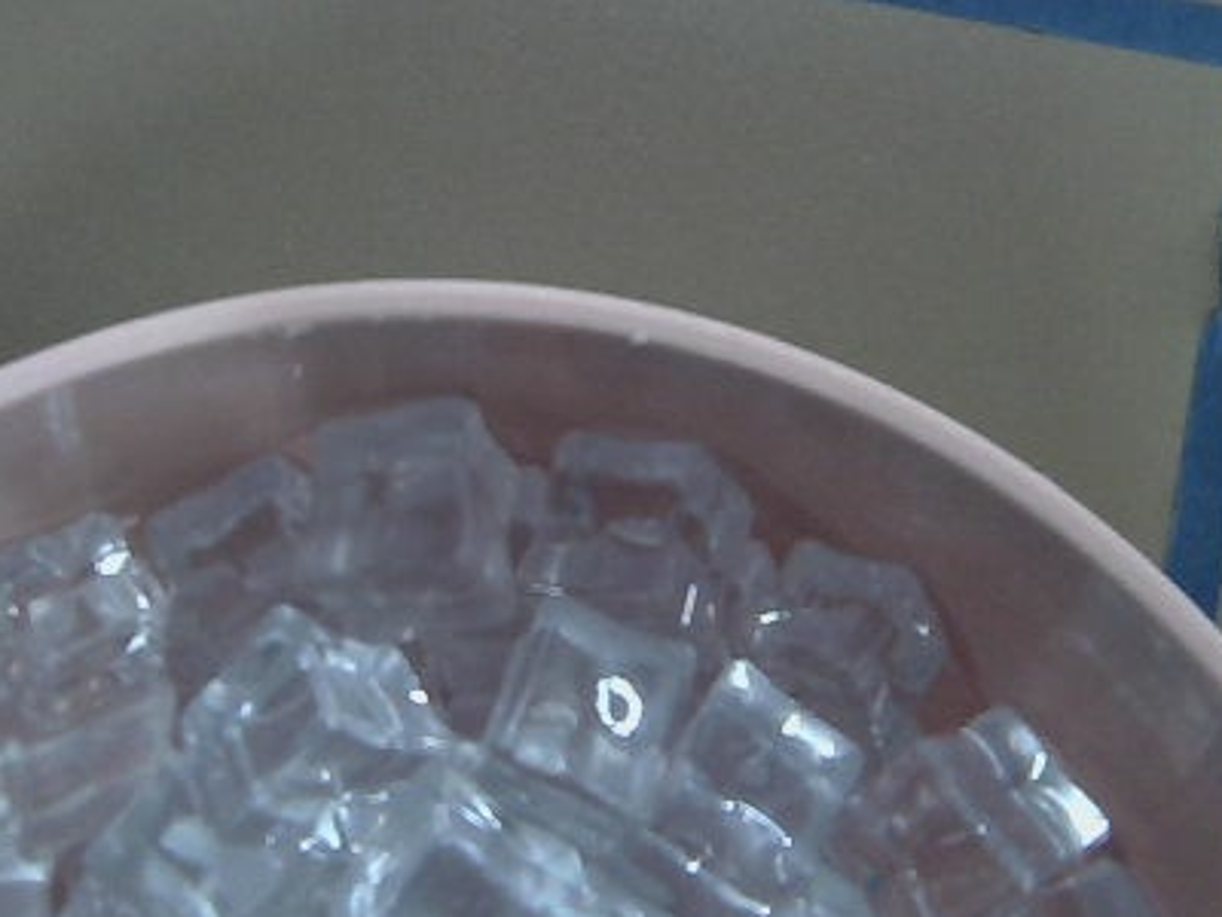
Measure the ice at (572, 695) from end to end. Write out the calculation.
Actual span ≈ 2.1 cm
Opposite edges: (509, 671), (675, 735)
Apparent span = √((675 - 509)² + (735 - 671)²) = 178 px
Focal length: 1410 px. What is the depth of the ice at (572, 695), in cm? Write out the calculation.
Depth = focal length × actual span / apparent span = 1410 × 2.1 / 178 = 16.6 cm
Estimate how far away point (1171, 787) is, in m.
0.15
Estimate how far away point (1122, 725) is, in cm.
15.8
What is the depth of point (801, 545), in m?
0.18
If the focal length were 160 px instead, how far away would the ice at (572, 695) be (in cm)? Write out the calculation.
Depth = focal length × actual span / apparent span = 160 × 2.1 / 178 = 1.9 cm
